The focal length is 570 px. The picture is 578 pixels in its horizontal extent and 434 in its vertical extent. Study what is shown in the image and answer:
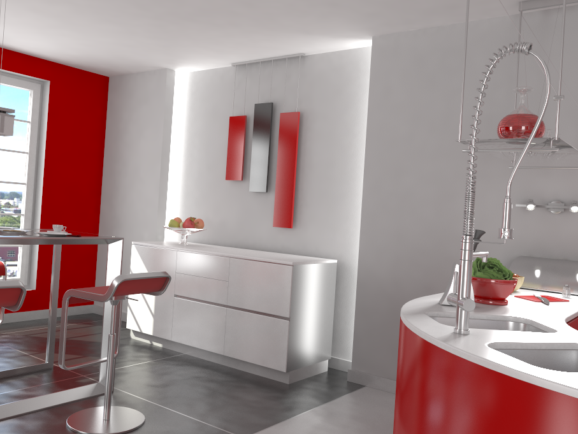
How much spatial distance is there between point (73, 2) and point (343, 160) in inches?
91.4

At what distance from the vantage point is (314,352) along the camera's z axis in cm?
434

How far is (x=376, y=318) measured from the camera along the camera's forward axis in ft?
13.6

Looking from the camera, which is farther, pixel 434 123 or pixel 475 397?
pixel 434 123

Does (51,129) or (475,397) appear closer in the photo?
(475,397)

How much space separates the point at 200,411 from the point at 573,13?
3308mm

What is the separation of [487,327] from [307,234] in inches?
104

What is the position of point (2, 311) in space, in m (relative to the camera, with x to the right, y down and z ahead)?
(-2.06, 0.68, 4.06)

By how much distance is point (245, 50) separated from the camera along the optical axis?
483 centimetres

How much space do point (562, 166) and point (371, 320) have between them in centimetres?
167

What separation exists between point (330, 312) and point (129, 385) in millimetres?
1604

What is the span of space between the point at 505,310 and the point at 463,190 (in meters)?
1.57

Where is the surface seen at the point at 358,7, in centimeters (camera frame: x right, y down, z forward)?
(45, -137, 368)

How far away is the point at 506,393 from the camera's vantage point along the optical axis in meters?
1.42

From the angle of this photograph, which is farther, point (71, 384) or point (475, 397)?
point (71, 384)

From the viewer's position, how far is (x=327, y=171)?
4.70 m

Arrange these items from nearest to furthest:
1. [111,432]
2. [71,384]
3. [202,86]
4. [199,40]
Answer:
[111,432]
[71,384]
[199,40]
[202,86]

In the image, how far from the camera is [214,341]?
447cm

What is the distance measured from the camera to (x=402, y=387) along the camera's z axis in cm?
199

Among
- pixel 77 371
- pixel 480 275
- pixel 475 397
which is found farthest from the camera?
pixel 77 371

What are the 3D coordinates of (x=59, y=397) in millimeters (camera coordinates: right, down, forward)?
(-1382, 1086, 3403)

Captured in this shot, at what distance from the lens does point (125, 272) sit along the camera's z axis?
232 inches

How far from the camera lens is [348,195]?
4.57m
